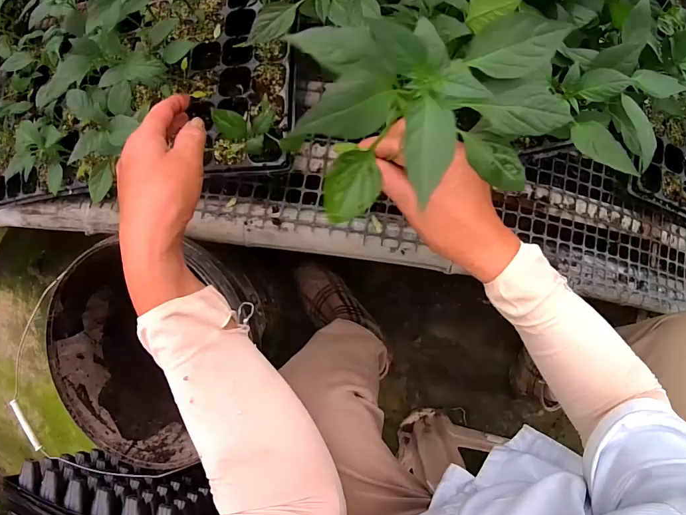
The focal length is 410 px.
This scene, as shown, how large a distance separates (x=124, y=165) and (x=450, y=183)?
234 mm

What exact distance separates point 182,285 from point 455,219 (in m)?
0.195

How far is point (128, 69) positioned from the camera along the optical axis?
12.02 inches

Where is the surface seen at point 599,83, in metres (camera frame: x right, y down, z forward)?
(0.180, -0.132, 0.234)

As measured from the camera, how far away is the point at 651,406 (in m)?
0.227

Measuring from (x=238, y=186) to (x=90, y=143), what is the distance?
0.721ft

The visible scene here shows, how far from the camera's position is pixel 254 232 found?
504 millimetres

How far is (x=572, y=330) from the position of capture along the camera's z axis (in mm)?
282

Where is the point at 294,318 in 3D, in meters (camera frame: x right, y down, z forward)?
(-0.095, 0.117, 0.788)

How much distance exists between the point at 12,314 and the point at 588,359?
1.245 metres

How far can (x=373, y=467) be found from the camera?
33.4 centimetres

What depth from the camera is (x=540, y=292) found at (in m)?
0.286

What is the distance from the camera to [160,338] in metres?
0.239

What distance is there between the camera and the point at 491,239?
0.965 feet

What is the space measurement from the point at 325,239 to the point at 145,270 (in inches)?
11.20

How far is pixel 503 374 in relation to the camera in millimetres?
789

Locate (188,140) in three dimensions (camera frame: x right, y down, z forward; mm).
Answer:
(-114, -87, 278)

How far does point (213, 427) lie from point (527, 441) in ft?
1.312
